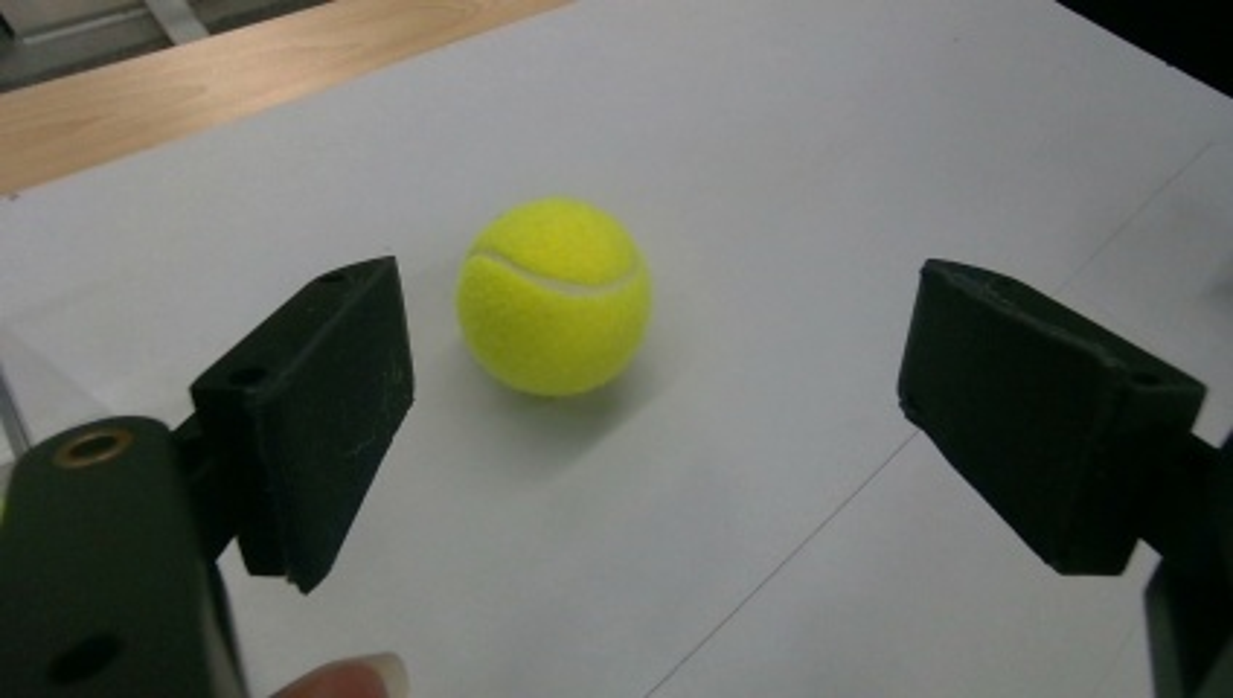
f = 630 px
Before the grasp: does the yellow tennis ball at (556,295) fit within a 2.5 centimeters grip aperture?
Answer:
No
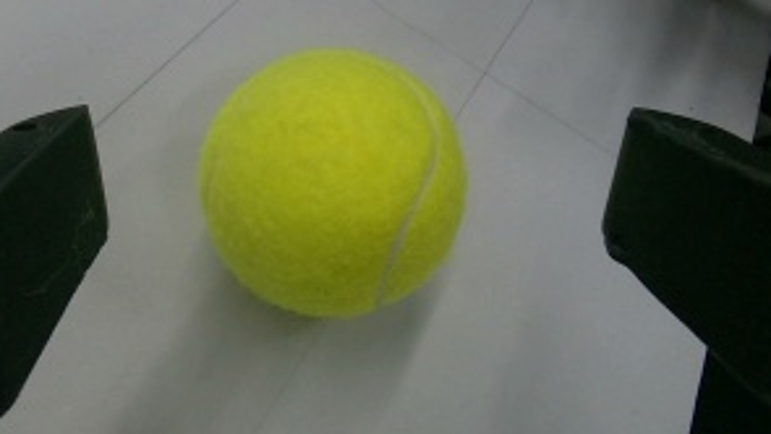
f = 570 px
Before the grasp: does the ball at (333,184) fit within a 2.8 centimeters grip aperture?
Answer:
No
